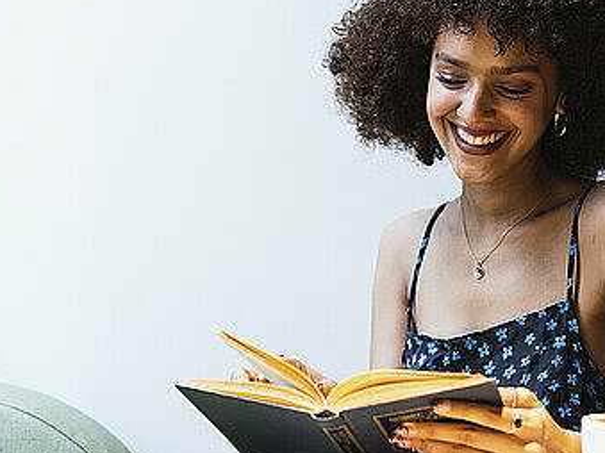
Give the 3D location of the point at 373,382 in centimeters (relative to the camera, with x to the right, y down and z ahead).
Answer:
(6, 13, 110)

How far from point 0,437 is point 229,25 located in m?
0.65

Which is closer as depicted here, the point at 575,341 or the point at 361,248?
the point at 575,341

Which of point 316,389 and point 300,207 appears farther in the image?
point 300,207

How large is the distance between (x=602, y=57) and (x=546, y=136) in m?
0.14

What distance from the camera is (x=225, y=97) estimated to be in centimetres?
193

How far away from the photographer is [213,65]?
1934mm

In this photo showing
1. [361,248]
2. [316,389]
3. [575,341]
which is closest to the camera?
[316,389]

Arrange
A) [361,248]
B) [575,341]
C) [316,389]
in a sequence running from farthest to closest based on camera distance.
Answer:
[361,248] > [575,341] > [316,389]

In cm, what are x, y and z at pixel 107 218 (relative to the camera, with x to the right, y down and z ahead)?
(-29, -1, 198)

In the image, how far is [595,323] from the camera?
1.49m

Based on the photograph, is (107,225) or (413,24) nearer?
(413,24)

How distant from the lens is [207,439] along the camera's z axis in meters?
1.96

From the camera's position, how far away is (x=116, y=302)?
1978 mm

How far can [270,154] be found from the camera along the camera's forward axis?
6.27 feet

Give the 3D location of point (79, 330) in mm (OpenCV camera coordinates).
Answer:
(-328, 154, 1994)

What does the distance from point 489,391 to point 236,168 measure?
90 cm

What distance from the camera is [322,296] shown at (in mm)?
1894

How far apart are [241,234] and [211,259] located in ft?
0.19

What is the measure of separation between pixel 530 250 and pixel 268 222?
473mm

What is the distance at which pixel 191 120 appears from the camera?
1.94 meters

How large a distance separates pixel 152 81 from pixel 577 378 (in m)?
0.81

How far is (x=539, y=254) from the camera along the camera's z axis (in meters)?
1.55
